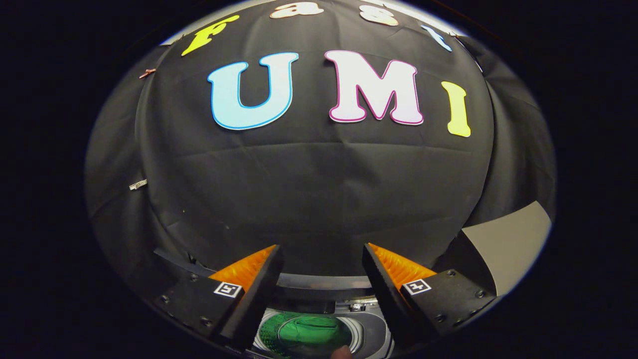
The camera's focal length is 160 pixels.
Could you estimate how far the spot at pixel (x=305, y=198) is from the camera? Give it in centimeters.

That's 55.1 cm.

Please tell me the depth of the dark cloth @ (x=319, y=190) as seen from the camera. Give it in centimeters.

That's 54.3 cm.

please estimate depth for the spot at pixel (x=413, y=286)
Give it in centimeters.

It's about 6.4 cm away.

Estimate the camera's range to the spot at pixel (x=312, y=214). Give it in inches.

It's roughly 22.7 in from the lens.

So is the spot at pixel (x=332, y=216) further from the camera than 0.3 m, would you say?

Yes

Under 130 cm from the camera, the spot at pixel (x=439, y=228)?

Yes

